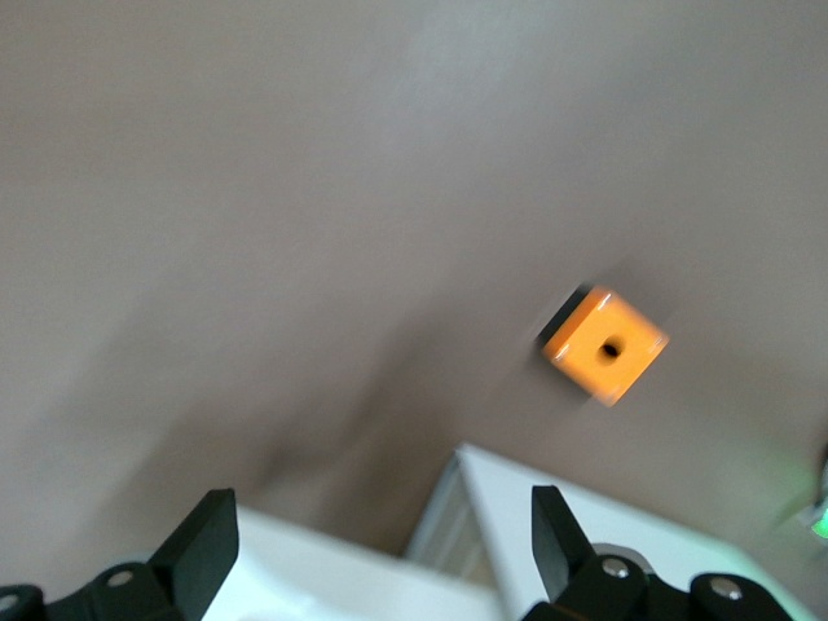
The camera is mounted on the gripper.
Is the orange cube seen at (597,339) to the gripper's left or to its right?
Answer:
right
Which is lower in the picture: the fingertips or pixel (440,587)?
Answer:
pixel (440,587)
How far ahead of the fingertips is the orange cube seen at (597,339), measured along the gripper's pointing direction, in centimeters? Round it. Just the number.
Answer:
29
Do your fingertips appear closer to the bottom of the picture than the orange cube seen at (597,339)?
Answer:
yes
